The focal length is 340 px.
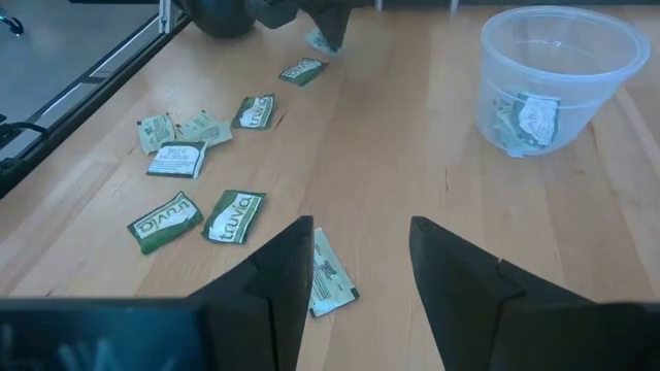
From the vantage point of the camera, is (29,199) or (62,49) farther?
(62,49)

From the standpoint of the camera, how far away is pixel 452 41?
42.0 centimetres

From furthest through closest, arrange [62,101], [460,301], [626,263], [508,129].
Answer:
[62,101]
[508,129]
[626,263]
[460,301]

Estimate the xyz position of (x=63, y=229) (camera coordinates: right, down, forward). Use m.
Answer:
(-0.222, 0.037, 0.278)

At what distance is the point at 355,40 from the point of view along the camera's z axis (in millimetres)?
443

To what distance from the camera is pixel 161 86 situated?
415mm

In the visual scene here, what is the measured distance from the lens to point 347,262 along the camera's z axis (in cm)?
23.5

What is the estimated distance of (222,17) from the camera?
445 mm

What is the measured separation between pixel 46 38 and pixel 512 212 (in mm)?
3305

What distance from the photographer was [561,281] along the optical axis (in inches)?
8.34

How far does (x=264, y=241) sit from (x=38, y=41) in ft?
10.425

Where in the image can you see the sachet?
(322, 41)

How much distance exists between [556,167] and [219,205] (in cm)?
27.9

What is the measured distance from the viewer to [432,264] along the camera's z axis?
0.293 feet

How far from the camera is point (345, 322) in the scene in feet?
0.683

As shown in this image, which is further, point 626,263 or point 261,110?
point 261,110

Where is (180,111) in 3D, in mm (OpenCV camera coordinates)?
(-166, -82, 374)

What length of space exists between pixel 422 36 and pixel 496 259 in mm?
423
